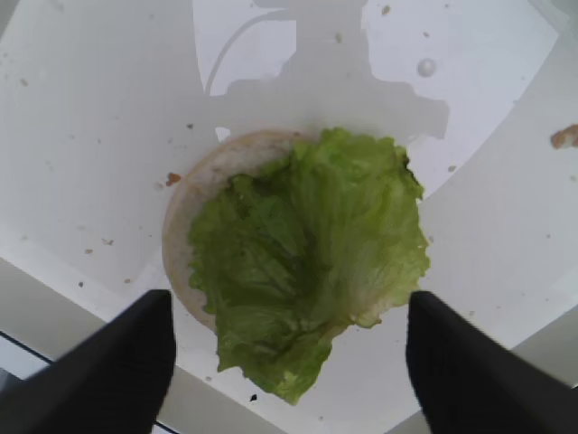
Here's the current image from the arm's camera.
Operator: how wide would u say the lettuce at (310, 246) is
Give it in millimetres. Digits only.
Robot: 88
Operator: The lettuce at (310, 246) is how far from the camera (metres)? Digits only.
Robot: 0.141
